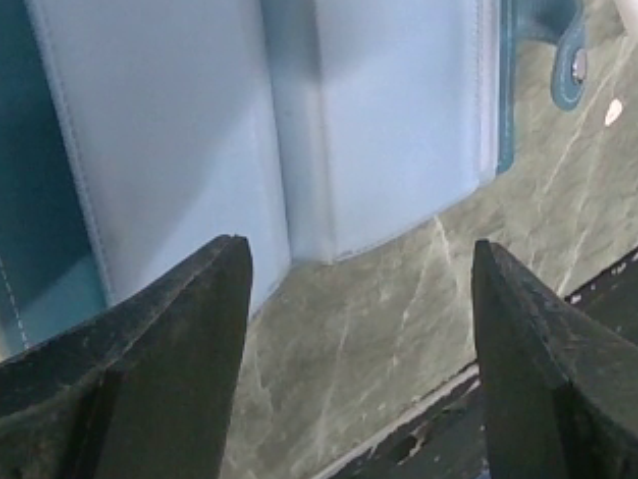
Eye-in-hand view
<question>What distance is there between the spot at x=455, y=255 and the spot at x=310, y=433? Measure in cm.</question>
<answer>7.2 cm</answer>
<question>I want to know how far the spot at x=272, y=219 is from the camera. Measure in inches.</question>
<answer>7.8 in</answer>
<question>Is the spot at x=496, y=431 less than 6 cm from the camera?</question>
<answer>no</answer>
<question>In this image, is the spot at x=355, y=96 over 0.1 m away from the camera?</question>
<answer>yes</answer>
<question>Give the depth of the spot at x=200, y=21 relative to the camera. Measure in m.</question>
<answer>0.166 m</answer>
